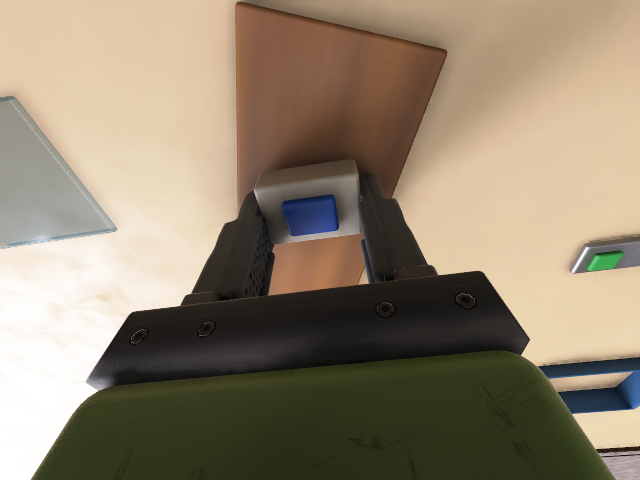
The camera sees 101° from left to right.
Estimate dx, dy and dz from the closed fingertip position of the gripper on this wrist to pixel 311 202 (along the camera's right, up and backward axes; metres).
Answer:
(0.000, -0.003, 0.029)

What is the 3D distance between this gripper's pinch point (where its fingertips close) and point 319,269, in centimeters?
5.7

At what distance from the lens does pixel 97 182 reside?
0.15m

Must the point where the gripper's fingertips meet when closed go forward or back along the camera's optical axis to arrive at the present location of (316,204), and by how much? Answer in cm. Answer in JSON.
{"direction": "back", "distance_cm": 2.9}

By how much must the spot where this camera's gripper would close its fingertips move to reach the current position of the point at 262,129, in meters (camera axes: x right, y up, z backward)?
(-0.025, 0.034, 0.021)

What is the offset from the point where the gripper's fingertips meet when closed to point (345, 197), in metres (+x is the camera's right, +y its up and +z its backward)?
(0.016, 0.000, 0.025)

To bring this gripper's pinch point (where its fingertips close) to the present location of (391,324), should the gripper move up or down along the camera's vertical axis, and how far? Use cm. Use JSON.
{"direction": "down", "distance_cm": 3.9}

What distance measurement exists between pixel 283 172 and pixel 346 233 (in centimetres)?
4.5

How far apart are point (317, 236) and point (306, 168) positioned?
35mm

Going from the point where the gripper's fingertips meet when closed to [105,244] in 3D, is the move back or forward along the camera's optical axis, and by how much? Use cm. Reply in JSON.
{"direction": "forward", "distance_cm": 3.1}

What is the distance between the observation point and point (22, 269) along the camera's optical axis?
196mm

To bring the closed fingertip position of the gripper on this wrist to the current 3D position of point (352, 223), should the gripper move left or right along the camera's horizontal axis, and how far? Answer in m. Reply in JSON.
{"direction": "right", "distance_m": 0.020}

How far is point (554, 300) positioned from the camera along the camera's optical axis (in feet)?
0.75

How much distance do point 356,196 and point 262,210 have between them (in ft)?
0.15

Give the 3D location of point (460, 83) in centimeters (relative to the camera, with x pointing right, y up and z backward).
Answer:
(6.7, 7.5, -12.6)

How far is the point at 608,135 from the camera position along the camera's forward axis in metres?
0.14

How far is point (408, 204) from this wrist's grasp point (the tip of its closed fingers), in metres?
0.06

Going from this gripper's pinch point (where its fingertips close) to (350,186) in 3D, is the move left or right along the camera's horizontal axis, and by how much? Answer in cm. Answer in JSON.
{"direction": "right", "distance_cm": 1.8}

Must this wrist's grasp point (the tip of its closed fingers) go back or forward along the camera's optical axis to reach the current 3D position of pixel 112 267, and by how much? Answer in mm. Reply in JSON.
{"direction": "forward", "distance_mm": 44}

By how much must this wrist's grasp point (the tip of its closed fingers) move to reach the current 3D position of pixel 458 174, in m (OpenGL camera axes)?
(0.085, 0.018, -0.003)
